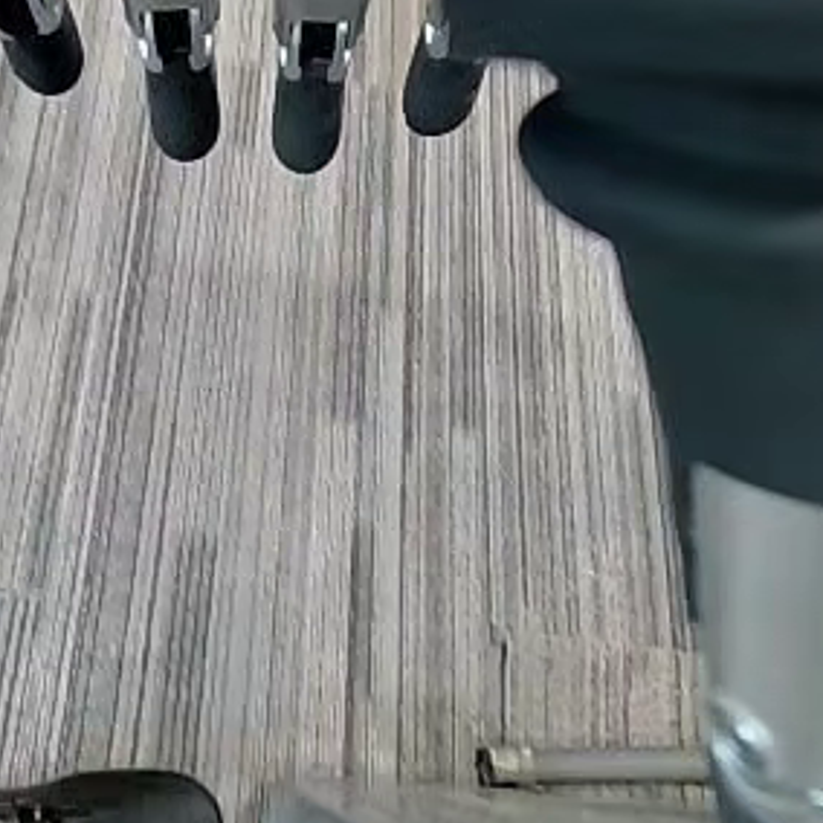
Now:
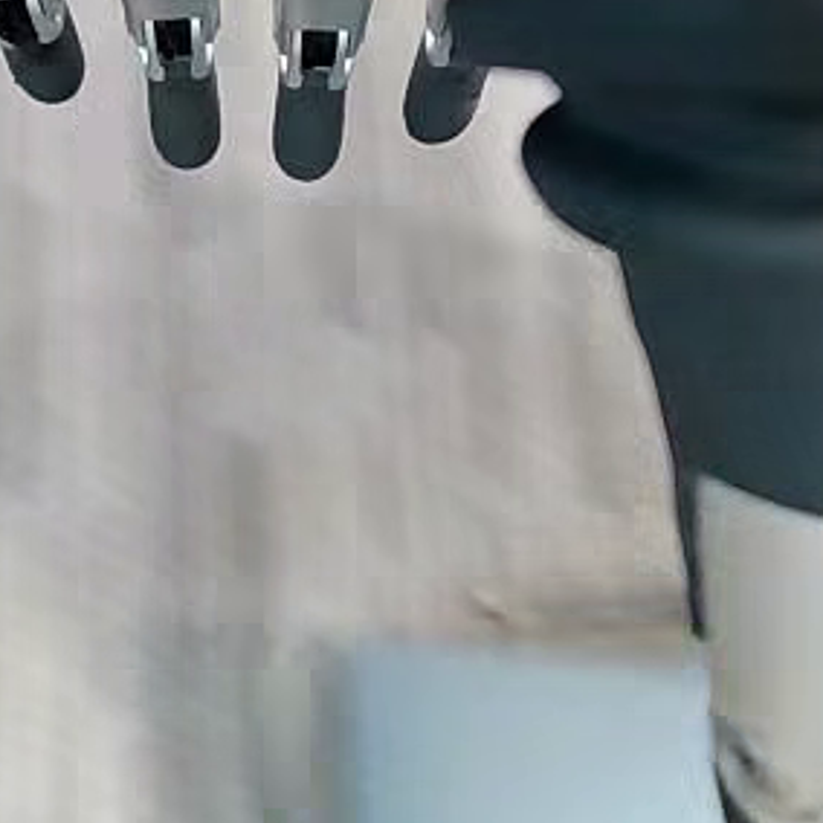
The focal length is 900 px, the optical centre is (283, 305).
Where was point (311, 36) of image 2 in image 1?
on the gripper
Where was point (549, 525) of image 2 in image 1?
[564, 641]
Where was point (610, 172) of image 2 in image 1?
on the gripper
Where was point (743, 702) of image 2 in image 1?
on the gripper
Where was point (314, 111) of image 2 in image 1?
on the gripper
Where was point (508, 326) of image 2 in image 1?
[523, 400]
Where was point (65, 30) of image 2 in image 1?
on the gripper
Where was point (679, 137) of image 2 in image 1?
on the gripper
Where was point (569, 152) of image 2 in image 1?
on the gripper
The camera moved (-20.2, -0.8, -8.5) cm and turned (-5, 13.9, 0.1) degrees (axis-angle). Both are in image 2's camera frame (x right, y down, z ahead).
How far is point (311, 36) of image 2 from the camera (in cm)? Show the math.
In image 1: it moves with the camera, so can't triangulate
Depth by eye: about 15.6 cm
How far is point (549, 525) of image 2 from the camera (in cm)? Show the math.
In image 1: (564, 641)
Lens distortion: small
With the camera's turn undone = (564, 641) rotated by (5, -13.9, -0.1) degrees = (333, 541)
Parallax in x = 333 - 549 = -216 px
Pixels from centre = 333 - 283 = 50 px
Depth = (focal length * move right - pixels from centre * move ahead) / parallax = (900 * (-20.2) - 50 * (-8.5)) / (-216) = (-18180 - (-425)) / (-216) = -17755 / (-216) = 82.2 cm
